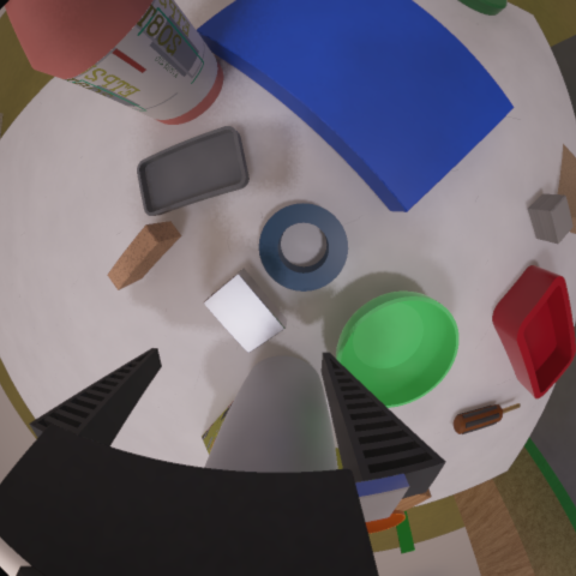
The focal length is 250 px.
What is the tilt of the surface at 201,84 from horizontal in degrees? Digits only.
90
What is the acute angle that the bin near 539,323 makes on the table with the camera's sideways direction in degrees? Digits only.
44
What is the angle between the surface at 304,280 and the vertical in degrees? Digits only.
89
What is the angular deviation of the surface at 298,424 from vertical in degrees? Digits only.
2
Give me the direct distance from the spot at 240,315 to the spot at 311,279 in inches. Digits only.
2
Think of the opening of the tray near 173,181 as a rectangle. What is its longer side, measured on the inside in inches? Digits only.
3
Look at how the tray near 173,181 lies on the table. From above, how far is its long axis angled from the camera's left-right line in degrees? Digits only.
12
